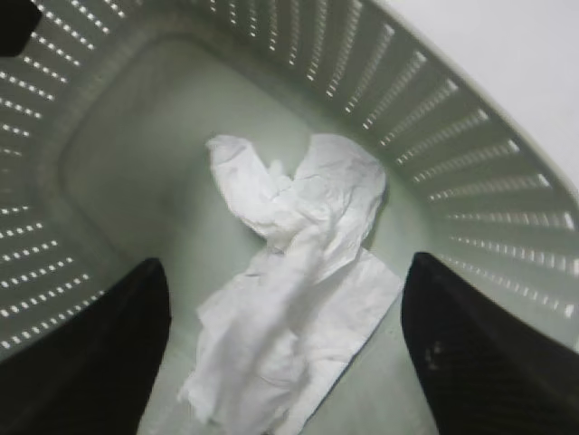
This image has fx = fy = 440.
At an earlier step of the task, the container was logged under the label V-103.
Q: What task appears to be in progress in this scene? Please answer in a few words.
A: Handling crumpled tissue
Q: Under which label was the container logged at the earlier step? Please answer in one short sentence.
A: The container was logged under the label V-103.
Q: What's the depth of the basket floor near [118, 154] in this frame?
A: The camera is 0.267 metres from the basket floor near [118, 154].
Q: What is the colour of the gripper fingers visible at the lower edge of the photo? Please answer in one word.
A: Black
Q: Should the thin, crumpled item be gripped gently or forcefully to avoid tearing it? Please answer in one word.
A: Gently
Q: Kindly provide the distance between point [353, 140] and the basket floor near [118, 154].
A: 0.140 metres
Q: At what distance from the camera does point [353, 140] appear?
A: The depth is 0.248 metres.
